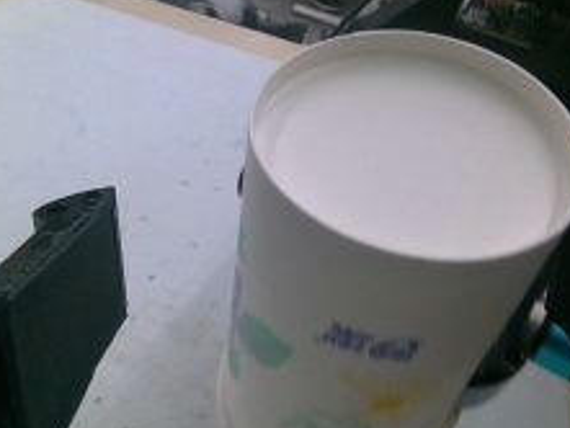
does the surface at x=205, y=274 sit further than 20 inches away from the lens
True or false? false
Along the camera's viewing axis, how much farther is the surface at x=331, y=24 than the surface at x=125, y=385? approx. 95.5 inches
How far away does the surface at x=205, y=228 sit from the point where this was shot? approx. 12.0 inches
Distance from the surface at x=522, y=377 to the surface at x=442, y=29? approx. 6.7 inches
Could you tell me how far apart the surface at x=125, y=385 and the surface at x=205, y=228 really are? approx. 4.2 inches
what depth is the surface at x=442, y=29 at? approx. 6.8 inches
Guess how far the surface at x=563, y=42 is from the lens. approx. 6.0 inches
